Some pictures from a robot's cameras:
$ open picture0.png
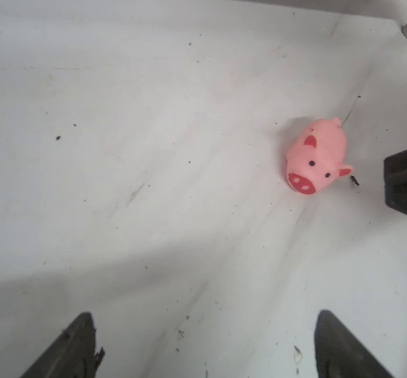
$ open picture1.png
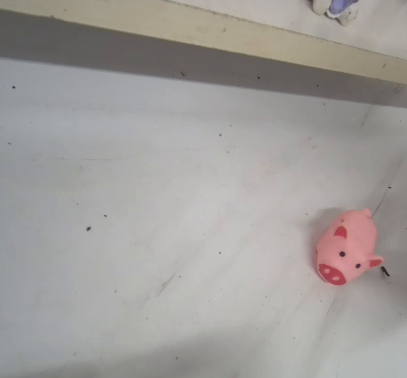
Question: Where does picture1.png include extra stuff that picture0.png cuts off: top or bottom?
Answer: Top

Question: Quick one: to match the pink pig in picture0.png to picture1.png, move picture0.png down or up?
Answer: Down

